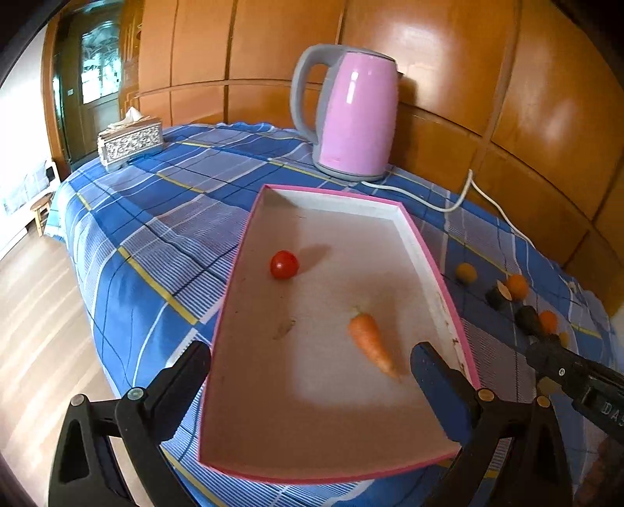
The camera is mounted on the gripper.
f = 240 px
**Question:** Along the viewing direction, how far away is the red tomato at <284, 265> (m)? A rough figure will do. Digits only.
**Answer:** 0.20

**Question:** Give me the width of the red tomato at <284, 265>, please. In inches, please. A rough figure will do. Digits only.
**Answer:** 1

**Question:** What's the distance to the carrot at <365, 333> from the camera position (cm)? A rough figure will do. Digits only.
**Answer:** 17

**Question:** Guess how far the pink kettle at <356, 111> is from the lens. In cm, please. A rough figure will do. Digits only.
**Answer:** 31

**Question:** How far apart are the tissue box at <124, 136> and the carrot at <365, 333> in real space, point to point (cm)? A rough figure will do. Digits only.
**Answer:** 61

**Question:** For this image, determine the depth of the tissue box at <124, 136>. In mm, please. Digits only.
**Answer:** 352

